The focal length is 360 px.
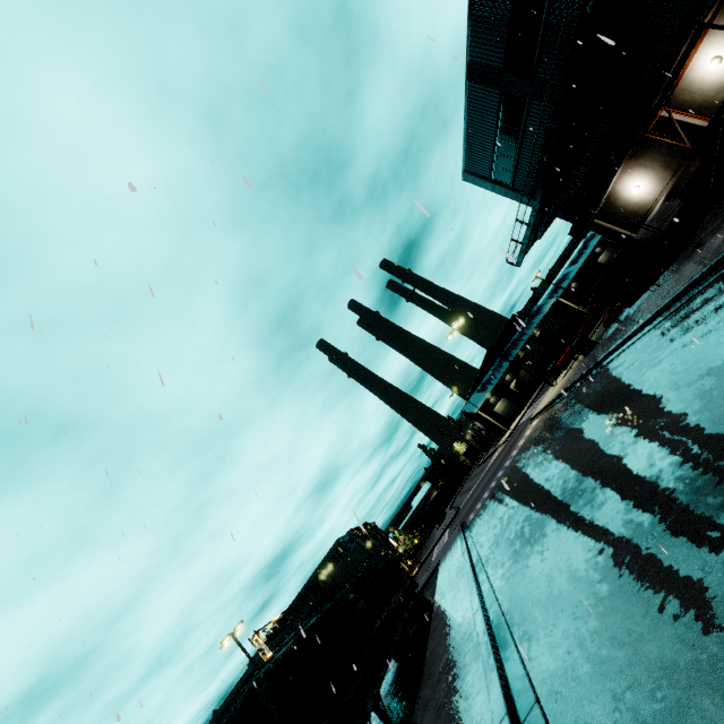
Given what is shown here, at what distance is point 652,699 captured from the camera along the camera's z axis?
139 inches

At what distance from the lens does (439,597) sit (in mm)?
16844

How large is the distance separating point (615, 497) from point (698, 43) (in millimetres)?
19771

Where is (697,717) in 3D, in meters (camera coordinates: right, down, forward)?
(2.80, 2.97, 3.02)

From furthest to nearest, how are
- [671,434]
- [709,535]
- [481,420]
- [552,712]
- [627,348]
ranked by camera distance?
[481,420] > [627,348] > [671,434] > [552,712] > [709,535]

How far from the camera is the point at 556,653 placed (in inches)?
220

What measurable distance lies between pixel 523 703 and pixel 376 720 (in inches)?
563

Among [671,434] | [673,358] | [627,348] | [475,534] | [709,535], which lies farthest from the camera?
[475,534]

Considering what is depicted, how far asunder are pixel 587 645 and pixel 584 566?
1787 millimetres

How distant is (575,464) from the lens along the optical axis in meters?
11.2

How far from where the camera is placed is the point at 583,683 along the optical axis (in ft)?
15.0

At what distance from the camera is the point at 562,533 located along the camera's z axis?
850 cm

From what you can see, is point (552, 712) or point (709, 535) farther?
point (552, 712)

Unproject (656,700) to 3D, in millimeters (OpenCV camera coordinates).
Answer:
(2827, 3250, 3473)

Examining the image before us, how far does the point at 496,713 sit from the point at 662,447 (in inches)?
206

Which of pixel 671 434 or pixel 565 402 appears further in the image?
pixel 565 402

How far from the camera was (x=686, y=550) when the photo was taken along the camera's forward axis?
439cm

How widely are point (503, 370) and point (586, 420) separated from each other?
48506 millimetres

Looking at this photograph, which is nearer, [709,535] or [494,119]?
[709,535]

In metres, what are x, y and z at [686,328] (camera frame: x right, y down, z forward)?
(8.67, -0.89, 9.68)

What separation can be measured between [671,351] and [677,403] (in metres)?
3.22

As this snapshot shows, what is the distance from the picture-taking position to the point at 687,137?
58.3ft

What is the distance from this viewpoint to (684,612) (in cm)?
382
